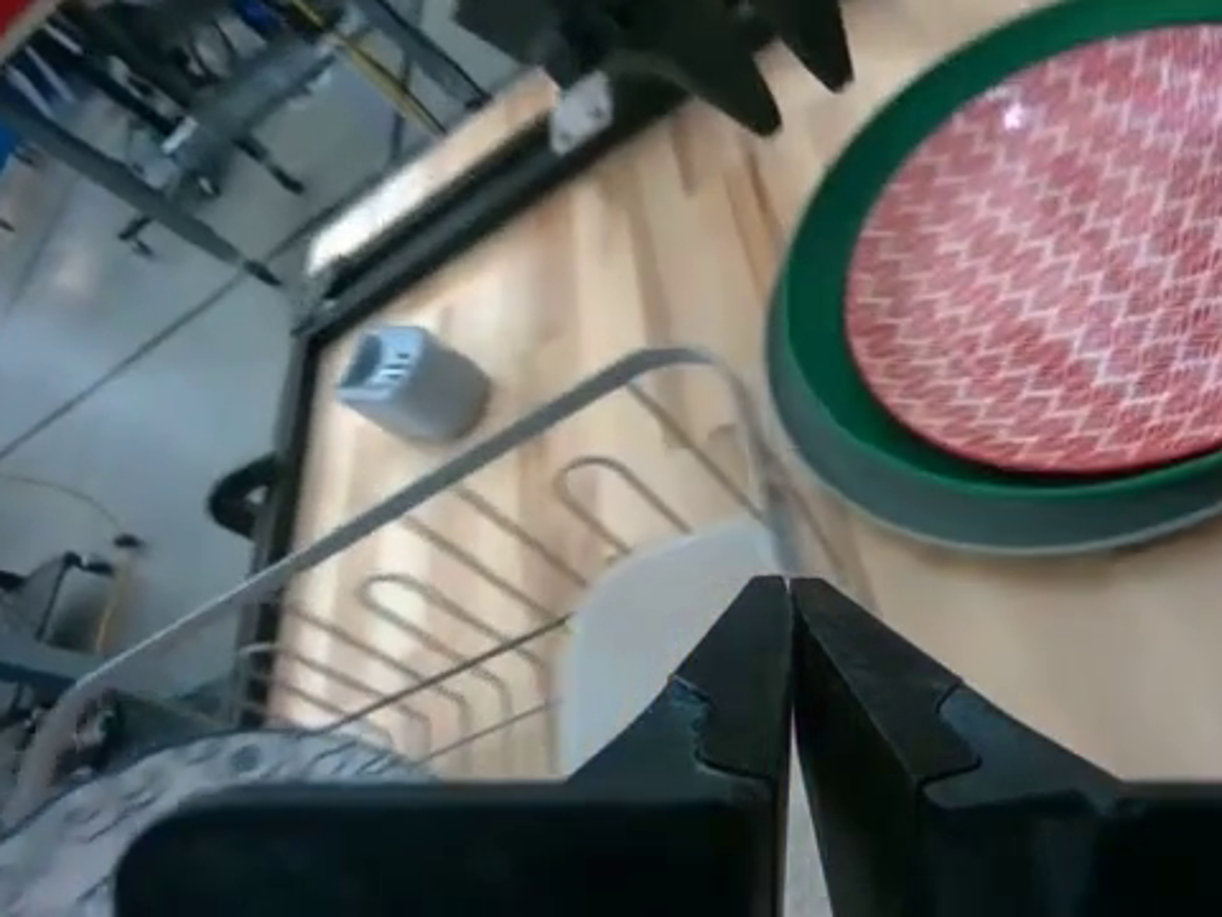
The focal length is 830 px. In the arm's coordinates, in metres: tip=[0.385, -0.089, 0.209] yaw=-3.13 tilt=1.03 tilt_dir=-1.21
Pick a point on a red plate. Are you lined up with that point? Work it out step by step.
Red plate: pixel (1146, 245)
Spot straight below the gripper: (1083, 845)
Error right in the picture ~ 0.076 m
Error up in the picture ~ 0.199 m
Picture right, in the arm's axes = (cos(yaw), sin(yaw)) = (cos(-3.13), sin(-3.13)) = (-1.000, -0.012)
Picture up, in the arm's axes = (-sin(yaw), cos(yaw)) = (0.012, -1.000)
Move = error right * picture right + error up * picture up = 0.076 * (-1.000, -0.012) + 0.199 * (0.012, -1.000) = (-0.074, -0.200) m
New position = tip + move = (0.385, -0.089) + (-0.074, -0.200) = (0.311, -0.289) m
Distance to move = sqrt((-0.074)**2 + (-0.200)**2) = 0.213 m
Lined up (within 0.02 m)? 0.213 >= 0.02, so no
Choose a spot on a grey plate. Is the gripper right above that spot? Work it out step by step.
Grey plate: pixel (1022, 526)
Spot straight below the gripper: (1083, 845)
Error right in the picture ~ 0.007 m, ignoring height (the point only appears left of the landing spot because of the viewpoint)
Error up in the picture ~ 0.101 m
Picture right, in the arm's axes = (cos(yaw), sin(yaw)) = (cos(-3.13), sin(-3.13)) = (-1.000, -0.012)
Picture up, in the arm's axes = (-sin(yaw), cos(yaw)) = (0.012, -1.000)
Move = error right * picture right + error up * picture up = 0.007 * (-1.000, -0.012) + 0.101 * (0.012, -1.000) = (-0.006, -0.101) m
New position = tip + move = (0.385, -0.089) + (-0.006, -0.101) = (0.379, -0.190) m
Distance to move = sqrt((-0.006)**2 + (-0.101)**2) = 0.101 m
Lined up (within 0.02 m)? 0.101 >= 0.02, so no
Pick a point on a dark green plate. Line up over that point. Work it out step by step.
Dark green plate: pixel (828, 243)
Spot straight below the gripper: (1083, 845)
Error right in the picture ~ -0.046 m
Error up in the picture ~ 0.261 m
Picture right, in the arm's axes = (cos(yaw), sin(yaw)) = (cos(-3.13), sin(-3.13)) = (-1.000, -0.012)
Picture up, in the arm's axes = (-sin(yaw), cos(yaw)) = (0.012, -1.000)
Move = error right * picture right + error up * picture up = -0.046 * (-1.000, -0.012) + 0.261 * (0.012, -1.000) = (0.049, -0.260) m
New position = tip + move = (0.385, -0.089) + (0.049, -0.260) = (0.434, -0.349) m
Distance to move = sqrt(0.049**2 + (-0.260)**2) = 0.265 m
Lined up already (within 0.02 m)? 0.265 >= 0.02, so no
